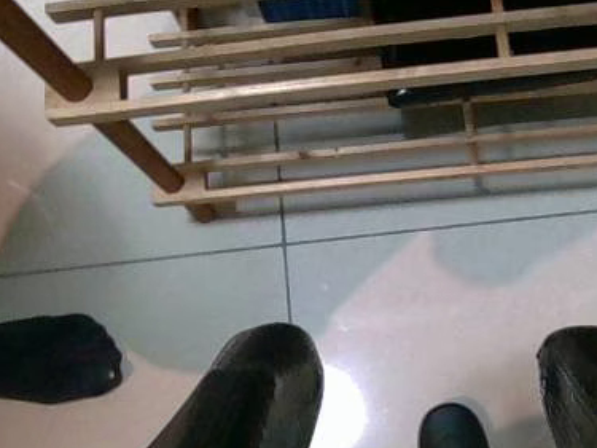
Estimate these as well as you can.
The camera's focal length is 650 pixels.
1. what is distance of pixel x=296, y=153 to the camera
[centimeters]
Approximately 70.1 cm.
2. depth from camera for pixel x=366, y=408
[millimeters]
It's about 651 mm away.
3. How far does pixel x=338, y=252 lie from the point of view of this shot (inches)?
I'd say 27.0 in.
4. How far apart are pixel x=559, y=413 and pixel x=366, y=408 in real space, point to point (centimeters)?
My estimate is 58.4 cm.
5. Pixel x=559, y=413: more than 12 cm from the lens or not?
no
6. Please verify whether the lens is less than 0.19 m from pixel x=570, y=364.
yes
